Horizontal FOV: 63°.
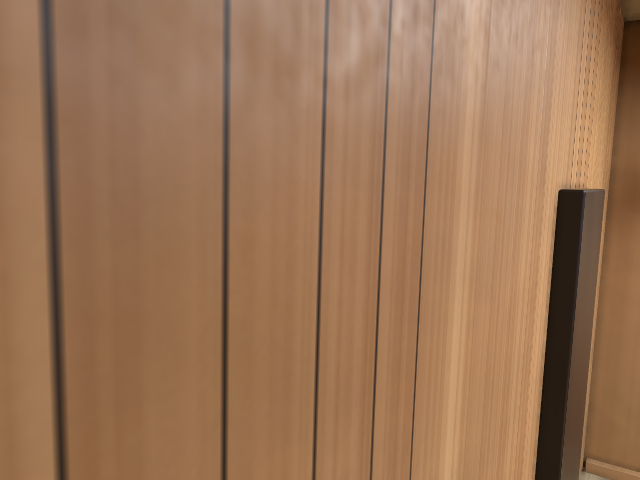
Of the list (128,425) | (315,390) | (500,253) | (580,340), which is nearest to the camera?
(128,425)

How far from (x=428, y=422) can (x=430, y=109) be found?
469 millimetres

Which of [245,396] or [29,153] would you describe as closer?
[29,153]

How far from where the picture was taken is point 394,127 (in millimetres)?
609

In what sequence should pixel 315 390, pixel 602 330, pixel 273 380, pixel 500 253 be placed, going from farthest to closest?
1. pixel 602 330
2. pixel 500 253
3. pixel 315 390
4. pixel 273 380

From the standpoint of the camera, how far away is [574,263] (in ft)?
5.42

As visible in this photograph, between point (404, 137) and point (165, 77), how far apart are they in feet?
1.21

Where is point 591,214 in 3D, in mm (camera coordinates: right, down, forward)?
(954, -90, 1830)

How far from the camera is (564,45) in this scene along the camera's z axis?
5.018ft

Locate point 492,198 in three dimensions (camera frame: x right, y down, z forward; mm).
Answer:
(332, -80, 1003)

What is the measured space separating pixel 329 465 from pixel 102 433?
11.91 inches

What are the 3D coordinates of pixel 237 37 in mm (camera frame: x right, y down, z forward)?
(-60, -146, 376)

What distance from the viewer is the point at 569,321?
1.68 meters

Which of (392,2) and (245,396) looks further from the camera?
(392,2)

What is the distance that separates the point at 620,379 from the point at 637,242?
0.92 m

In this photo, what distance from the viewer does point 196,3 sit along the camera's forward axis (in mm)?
341

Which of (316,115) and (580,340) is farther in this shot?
(580,340)

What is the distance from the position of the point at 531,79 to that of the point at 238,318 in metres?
1.06

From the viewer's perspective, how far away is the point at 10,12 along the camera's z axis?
0.25m

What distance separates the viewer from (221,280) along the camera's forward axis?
384 millimetres

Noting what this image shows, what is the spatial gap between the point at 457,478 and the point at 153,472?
77.9 cm

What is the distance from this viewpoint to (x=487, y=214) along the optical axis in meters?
0.98

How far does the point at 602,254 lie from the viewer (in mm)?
3470
